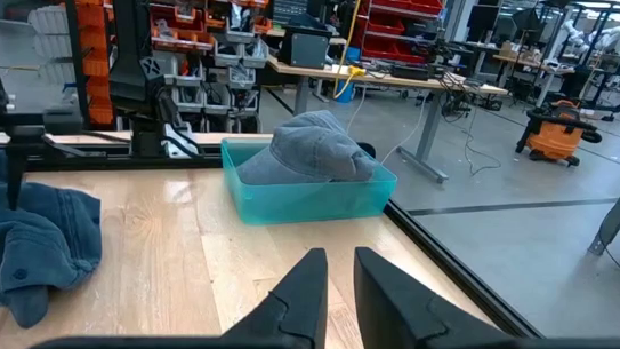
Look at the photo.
Does the straight-line distance between the gripper's fingertips and the teal bin near (279, 203) exceed 40 in?

No.

With a forward move of 10 in, do the fingertips end up short of where they'd be level with the grey hat near (312, 155)?

Yes.

